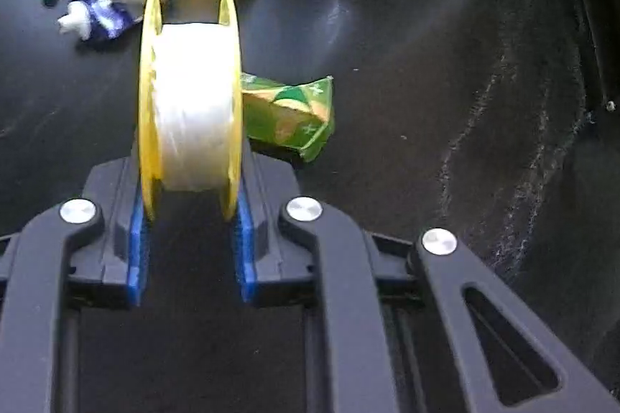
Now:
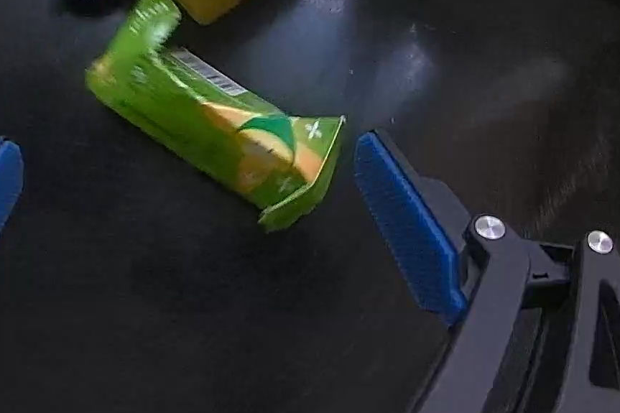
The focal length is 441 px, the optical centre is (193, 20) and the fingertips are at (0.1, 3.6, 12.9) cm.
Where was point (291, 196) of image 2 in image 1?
[315, 135]
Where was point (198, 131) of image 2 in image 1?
[242, 112]
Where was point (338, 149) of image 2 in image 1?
[332, 97]
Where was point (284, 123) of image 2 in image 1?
[297, 91]
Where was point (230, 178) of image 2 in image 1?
[269, 136]
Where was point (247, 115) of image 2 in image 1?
[273, 92]
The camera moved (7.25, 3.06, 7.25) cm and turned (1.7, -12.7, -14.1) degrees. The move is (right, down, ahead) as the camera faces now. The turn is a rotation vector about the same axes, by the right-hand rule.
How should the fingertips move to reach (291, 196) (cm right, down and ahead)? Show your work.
Match in image 1: (315, 135)
Lens distortion: significant, but it mostly cancels in the depth
Corrected for the turn = (315, 135) rotated by (-1.7, 12.7, 14.1) degrees = (392, 201)
Parallax in x = 392 - 291 = 101 px
Pixels from centre = 392 - 193 = 199 px
Depth = (focal length × move right - pixels from centre × move ahead) / parallax = (441 × 7.25 - 199 × 7.25) / 101 = (3197.25 - 1442.75) / 101 = 1754.5 / 101 = 17.4 cm
Right of the camera ≈ 4.2 cm
Down from the camera ≈ 7.5 cm
From the fingertips = (right, down, depth) - fingertips = (4.2, 7.5, 17.4) - (0.1, 3.6, 12.9) = (4.1, 3.9, 4.5) cm
Would closing now pinch that exact spot? no
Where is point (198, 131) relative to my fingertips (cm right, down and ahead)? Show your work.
Match in image 1: (242, 112)
Lens distortion: small
Corrected for the turn = (242, 112) rotated by (-1.7, 12.7, 14.1) degrees = (317, 152)
Parallax in x = 317 - 198 = 119 px
Pixels from centre = 317 - 193 = 124 px
Depth = (focal length × move right - pixels from centre × move ahead) / parallax = (441 × 7.25 - 124 × 7.25) / 119 = (3197.25 - 899) / 119 = 2298.25 / 119 = 19.3 cm
Right of the camera = (x - centre x) × depth / focal length = (198 - 193) × 19.3 / 441 = 0.2 cm
Down from the camera = (y - centre y) × depth / focal length = (131 - 20) × 19.3 / 441 = 4.9 cm
From the fingertips = (right, down, depth) - fingertips = (0.2, 4.9, 19.3) - (0.1, 3.6, 12.9) = (0.1, 1.3, 6.4) cm
Would closing now pinch that exact spot? no
